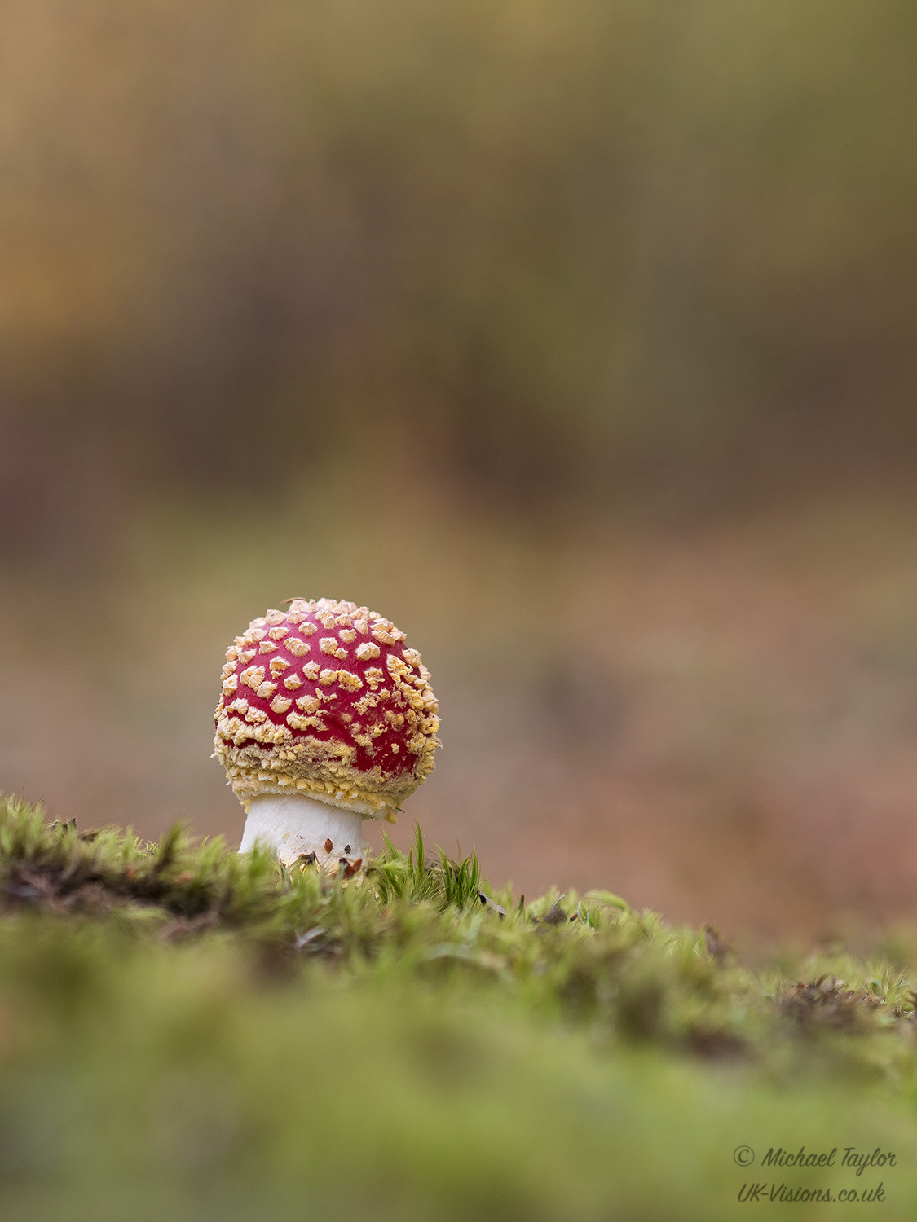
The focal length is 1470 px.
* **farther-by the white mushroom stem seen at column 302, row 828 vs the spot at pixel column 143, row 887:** 76 millimeters
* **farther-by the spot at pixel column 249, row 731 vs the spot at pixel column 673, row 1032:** 83 millimeters
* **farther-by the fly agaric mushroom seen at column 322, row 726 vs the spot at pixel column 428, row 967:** 69 millimeters
